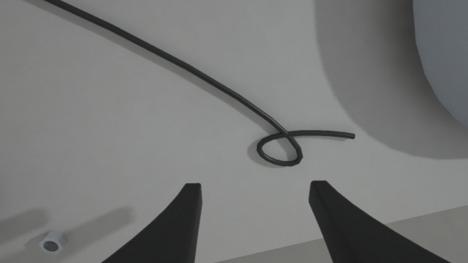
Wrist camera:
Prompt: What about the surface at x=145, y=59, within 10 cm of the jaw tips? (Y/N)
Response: Y

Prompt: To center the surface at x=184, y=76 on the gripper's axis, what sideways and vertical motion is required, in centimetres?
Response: 3.3 cm to the left; 3.8 cm up

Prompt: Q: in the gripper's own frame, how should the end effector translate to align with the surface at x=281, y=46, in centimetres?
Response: 1.5 cm to the right; 5.2 cm up

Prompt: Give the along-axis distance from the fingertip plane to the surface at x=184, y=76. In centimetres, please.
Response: roughly 4.5 cm

